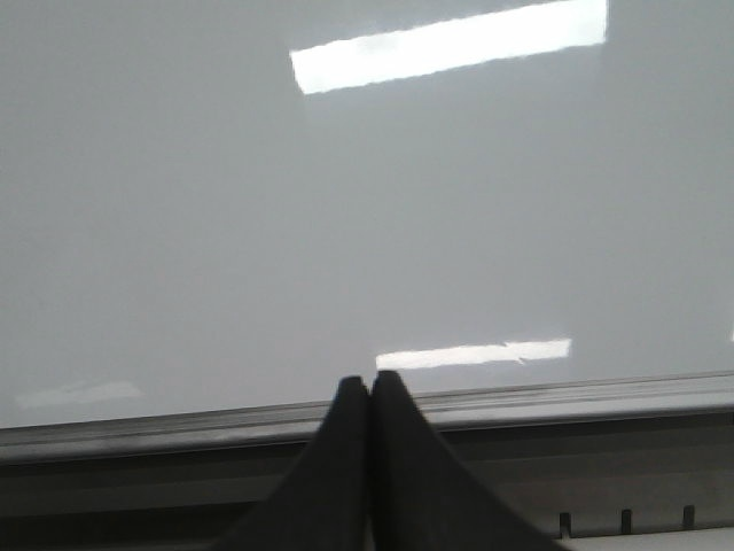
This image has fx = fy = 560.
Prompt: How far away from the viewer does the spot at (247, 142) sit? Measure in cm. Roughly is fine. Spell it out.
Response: Thirty-seven centimetres

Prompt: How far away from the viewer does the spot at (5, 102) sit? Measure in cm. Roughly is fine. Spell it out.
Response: Forty centimetres

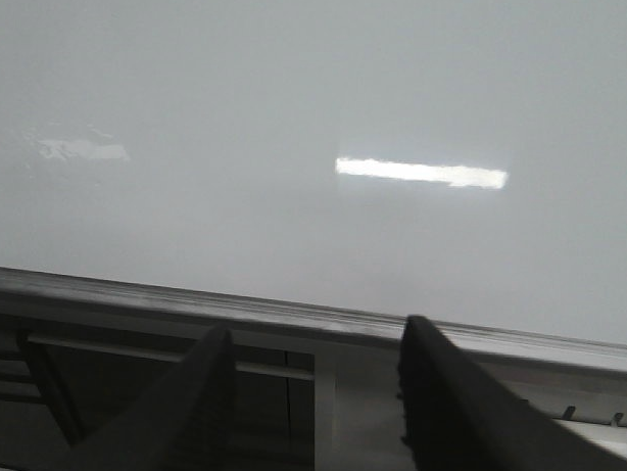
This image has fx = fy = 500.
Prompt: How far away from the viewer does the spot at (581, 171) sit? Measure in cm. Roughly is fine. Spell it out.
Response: Thirty-three centimetres

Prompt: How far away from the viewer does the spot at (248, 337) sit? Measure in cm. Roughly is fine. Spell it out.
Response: Forty-one centimetres

